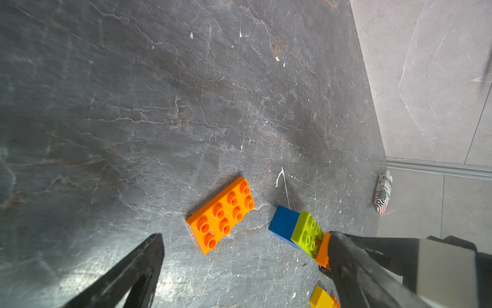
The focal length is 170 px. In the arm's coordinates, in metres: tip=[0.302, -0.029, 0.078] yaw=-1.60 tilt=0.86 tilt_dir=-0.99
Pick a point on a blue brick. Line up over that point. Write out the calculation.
Blue brick: at (286, 217)
Spot straight below the gripper: (193, 212)
Offset right in the image ≈ 0.114 m
Offset up in the image ≈ -0.033 m
Image right, in the arm's axes = (cos(yaw), sin(yaw)) = (cos(-1.60), sin(-1.60)) = (-0.029, -1.000)
Image up, in the arm's axes = (-sin(yaw), cos(yaw)) = (1.000, -0.029)
Move = offset right · image right + offset up · image up = 0.114 · (-0.029, -1.000) + (-0.033) · (1.000, -0.029) = (-0.036, -0.113) m
New position = tip + move = (0.302, -0.029) + (-0.036, -0.113) = (0.266, -0.142) m
Length of the move = √((-0.036)² + (-0.113)²) = 0.119 m
Lined up before moving (within 0.02 m)? 0.119 ≥ 0.02, so no
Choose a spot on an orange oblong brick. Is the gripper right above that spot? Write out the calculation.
Orange oblong brick: at (212, 221)
Spot straight below the gripper: (193, 212)
Offset right in the image ≈ 0.015 m
Offset up in the image ≈ -0.010 m
Image right, in the arm's axes = (cos(yaw), sin(yaw)) = (cos(-1.60), sin(-1.60)) = (-0.029, -1.000)
Image up, in the arm's axes = (-sin(yaw), cos(yaw)) = (1.000, -0.029)
Move = offset right · image right + offset up · image up = 0.015 · (-0.029, -1.000) + (-0.010) · (1.000, -0.029) = (-0.010, -0.015) m
New position = tip + move = (0.302, -0.029) + (-0.010, -0.015) = (0.292, -0.044) m
Length of the move = √((-0.010)² + (-0.015)²) = 0.018 m
Lined up (within 0.02 m)? 0.018 < 0.02, so yes
